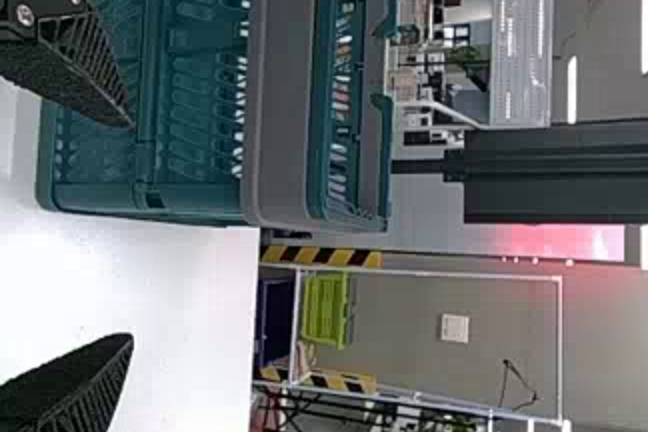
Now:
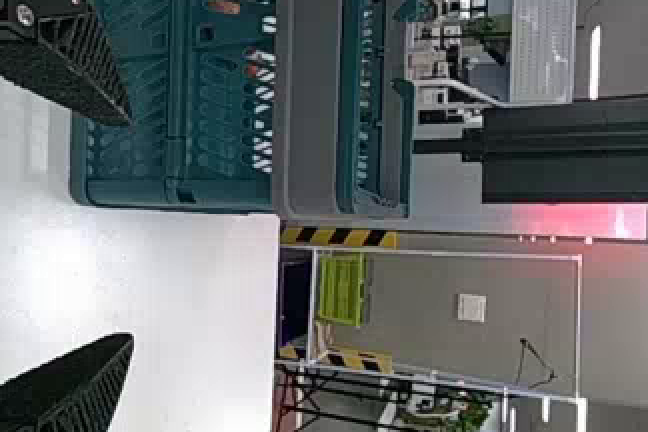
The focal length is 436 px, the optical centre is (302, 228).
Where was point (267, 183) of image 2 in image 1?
[237, 187]
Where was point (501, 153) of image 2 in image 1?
[482, 173]
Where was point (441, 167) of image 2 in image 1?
[423, 186]
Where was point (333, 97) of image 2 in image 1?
[304, 101]
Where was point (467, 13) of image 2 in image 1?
[450, 41]
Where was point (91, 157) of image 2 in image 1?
[58, 160]
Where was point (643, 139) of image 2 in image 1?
[617, 161]
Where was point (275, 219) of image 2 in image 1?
[254, 232]
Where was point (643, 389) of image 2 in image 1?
[624, 410]
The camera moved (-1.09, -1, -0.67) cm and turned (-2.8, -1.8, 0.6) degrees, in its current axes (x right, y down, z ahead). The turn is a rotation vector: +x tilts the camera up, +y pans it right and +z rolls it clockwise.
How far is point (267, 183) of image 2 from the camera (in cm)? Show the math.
In image 1: (237, 187)
Lens distortion: small
Corrected for the turn = (237, 187) rotated by (2.8, 1.8, -0.6) degrees = (250, 166)
Disparity in x = 250 - 267 = -17 px
Pixels from centre = 250 - 302 = -52 px
Depth = (focal length * move right - pixels from centre * move ahead) / disparity = (436 * (-1.09) - (-52) * (-0.67)) / (-17) = (-475.24 - 34.84) / (-17) = -510.08 / (-17) = 30.0 cm
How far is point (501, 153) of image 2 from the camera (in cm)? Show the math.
In image 1: (482, 173)
Lens distortion: small
Corrected for the turn = (482, 173) rotated by (2.8, 1.8, -0.6) degrees = (499, 148)
Disparity in y = 148 - 153 = -5 px, too small to triangulate
Estimated depth: about 139.8 cm
